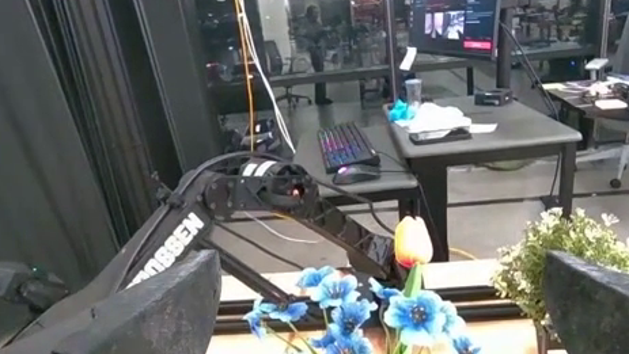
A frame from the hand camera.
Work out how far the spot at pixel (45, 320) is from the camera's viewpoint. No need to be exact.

about 0.4 meters

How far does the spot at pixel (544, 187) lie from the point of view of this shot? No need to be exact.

about 3.0 meters

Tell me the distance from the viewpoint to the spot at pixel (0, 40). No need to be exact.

about 2.1 meters

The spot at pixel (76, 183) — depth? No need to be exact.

about 2.5 meters

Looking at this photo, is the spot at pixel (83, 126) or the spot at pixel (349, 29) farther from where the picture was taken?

the spot at pixel (349, 29)

